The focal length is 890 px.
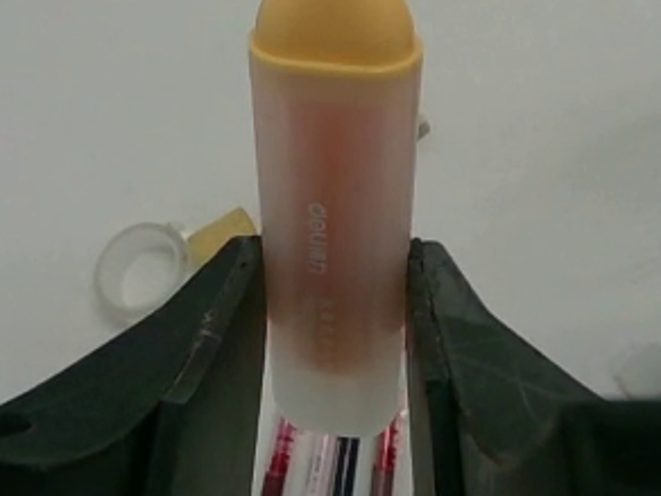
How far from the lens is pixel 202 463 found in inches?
3.61

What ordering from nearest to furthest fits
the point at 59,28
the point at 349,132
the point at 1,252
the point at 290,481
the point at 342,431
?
the point at 349,132 < the point at 342,431 < the point at 290,481 < the point at 1,252 < the point at 59,28

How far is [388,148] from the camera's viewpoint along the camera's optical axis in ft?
0.39

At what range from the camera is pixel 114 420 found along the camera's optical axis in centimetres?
7.7

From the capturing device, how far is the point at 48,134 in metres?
0.51

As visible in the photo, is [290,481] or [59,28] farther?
[59,28]

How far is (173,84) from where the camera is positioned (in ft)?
1.64

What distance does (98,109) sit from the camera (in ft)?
1.67

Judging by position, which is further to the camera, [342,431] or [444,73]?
[444,73]

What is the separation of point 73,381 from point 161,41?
45.1 centimetres

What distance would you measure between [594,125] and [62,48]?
32.0 cm

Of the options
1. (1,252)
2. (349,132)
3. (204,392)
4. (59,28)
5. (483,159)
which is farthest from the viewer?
(59,28)

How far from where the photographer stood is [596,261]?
39.2 cm

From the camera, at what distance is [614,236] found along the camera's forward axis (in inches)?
15.50

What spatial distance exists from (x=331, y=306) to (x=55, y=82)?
0.43 m

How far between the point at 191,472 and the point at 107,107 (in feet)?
1.47

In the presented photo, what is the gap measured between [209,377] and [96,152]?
0.42m

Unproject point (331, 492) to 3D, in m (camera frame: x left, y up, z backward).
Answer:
(-0.001, -0.103, -0.387)

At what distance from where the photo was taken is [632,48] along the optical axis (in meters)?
0.42

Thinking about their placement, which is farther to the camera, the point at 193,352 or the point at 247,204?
the point at 247,204

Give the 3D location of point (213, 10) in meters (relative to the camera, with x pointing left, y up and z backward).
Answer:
(0.068, 0.140, -0.512)

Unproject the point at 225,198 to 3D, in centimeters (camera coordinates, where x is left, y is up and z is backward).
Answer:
(5.4, 2.6, -46.1)
